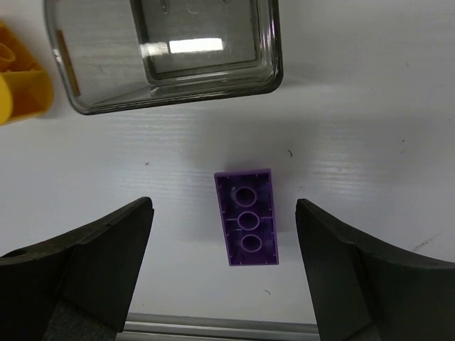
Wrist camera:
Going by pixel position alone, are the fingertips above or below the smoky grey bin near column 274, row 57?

below

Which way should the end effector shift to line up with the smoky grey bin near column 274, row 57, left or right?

right

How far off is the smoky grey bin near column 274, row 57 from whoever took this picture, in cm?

9.1 cm

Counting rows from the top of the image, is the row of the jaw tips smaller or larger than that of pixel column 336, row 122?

larger

